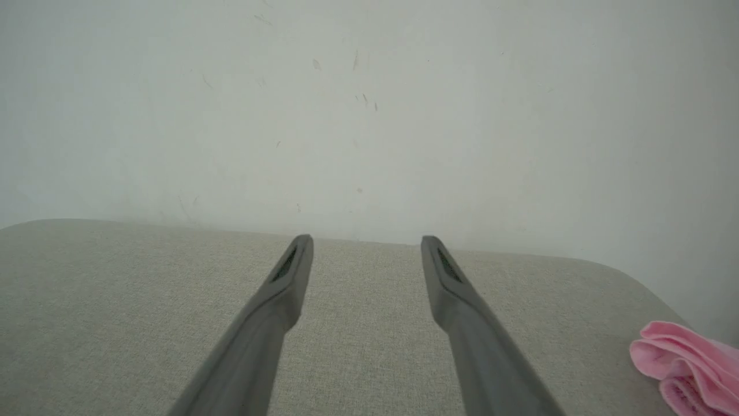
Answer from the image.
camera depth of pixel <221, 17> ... 0.450 metres
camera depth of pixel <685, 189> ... 0.464 metres
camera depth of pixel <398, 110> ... 0.475 metres
